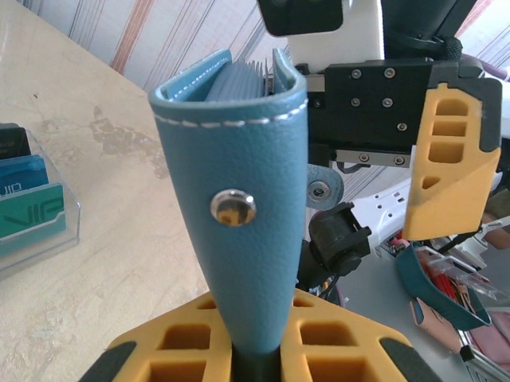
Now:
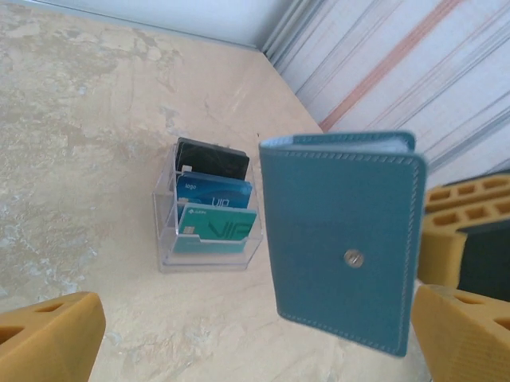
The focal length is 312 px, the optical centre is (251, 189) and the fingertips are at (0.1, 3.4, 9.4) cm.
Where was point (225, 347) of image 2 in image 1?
[86, 322]
